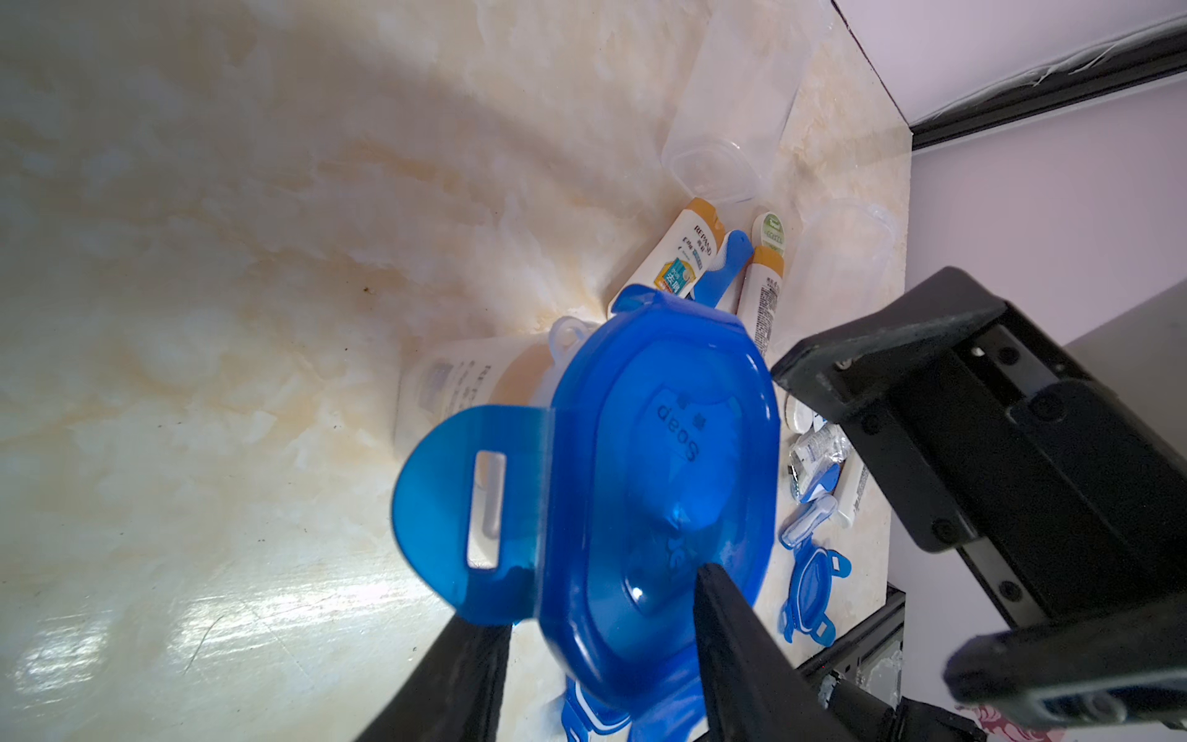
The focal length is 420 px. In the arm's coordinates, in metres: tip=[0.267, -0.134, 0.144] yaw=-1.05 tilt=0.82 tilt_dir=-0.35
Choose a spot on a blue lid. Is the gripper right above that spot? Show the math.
Blue lid: pixel (654, 489)
Going straight down, the gripper lands at: (598, 590)
Gap right in the image ≈ 0.007 m
Gap up in the image ≈ 0.022 m
Image right, in the arm's axes = (cos(yaw), sin(yaw)) = (cos(-1.05), sin(-1.05)) = (0.498, -0.867)
Image up, in the arm's axes = (-sin(yaw), cos(yaw)) = (0.867, 0.498)
Move = gap right × image right + gap up × image up = 0.007 × (0.498, -0.867) + 0.022 × (0.867, 0.498) = (0.023, 0.005) m
New position = tip + move = (0.267, -0.134) + (0.023, 0.005) = (0.290, -0.129) m
Length of the move = √(0.023² + 0.005²) = 0.024 m
Lined up (within 0.02 m)? 0.024 ≥ 0.02, so no
